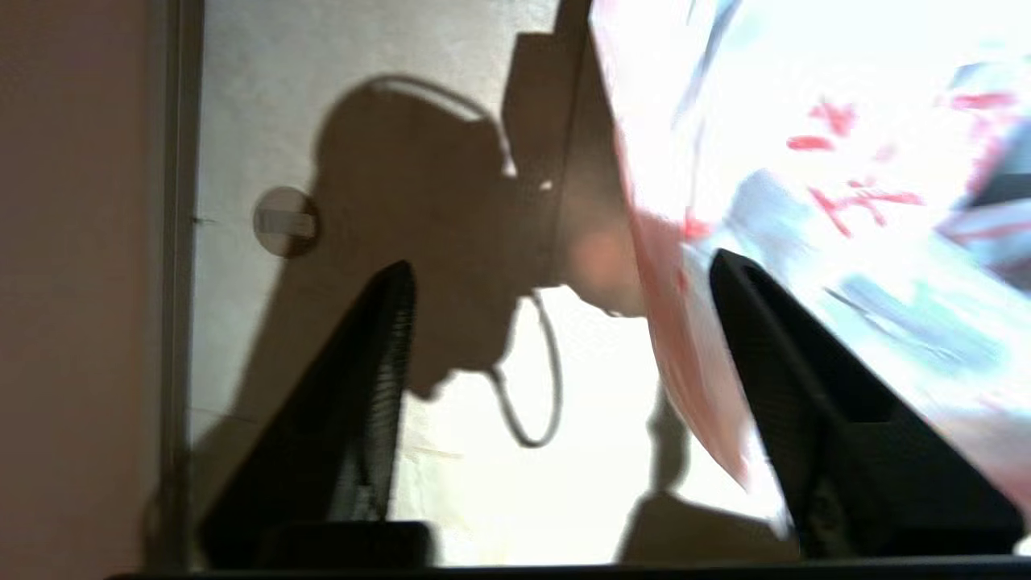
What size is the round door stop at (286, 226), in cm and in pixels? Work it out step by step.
Real size ~ 6.2 cm
Endpoints: (286, 186), (286, 258)
Apparent size = 258 - 186 = 72 px
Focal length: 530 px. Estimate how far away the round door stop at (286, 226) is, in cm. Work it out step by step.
Depth = focal length * real size / apparent size = 530 * 6.2 / 72 = 45.6 cm
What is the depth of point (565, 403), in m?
0.46
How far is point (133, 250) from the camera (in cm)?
43.0
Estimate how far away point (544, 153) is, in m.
0.43
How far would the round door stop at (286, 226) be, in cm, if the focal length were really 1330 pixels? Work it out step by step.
Depth = focal length * real size / apparent size = 1330 * 6.2 / 72 = 114.5 cm
